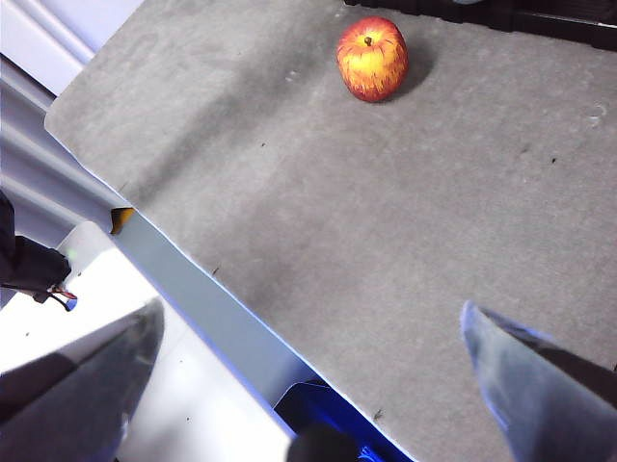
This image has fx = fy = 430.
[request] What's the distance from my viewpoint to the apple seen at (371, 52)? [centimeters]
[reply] 40.8 cm
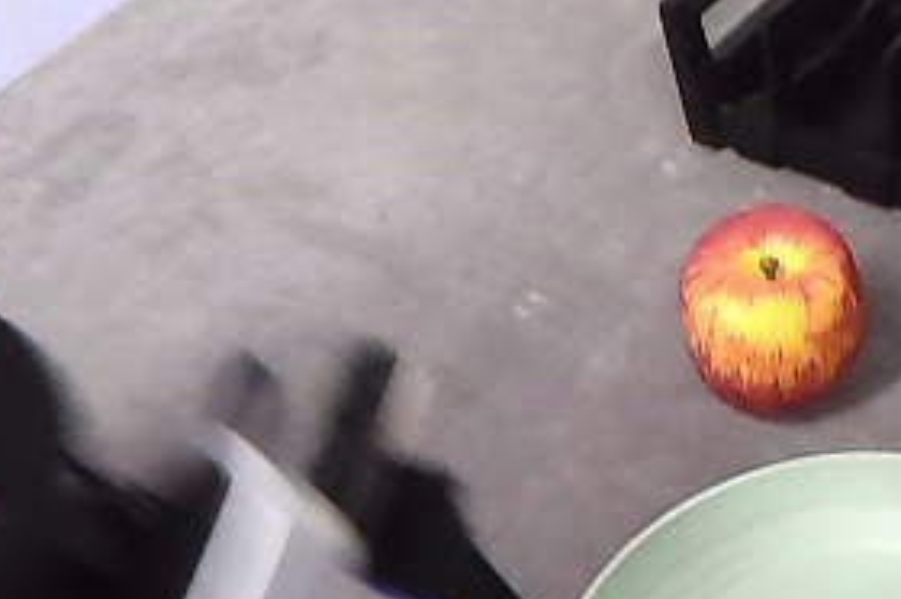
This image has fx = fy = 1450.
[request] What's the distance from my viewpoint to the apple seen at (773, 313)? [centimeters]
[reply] 52.1 cm
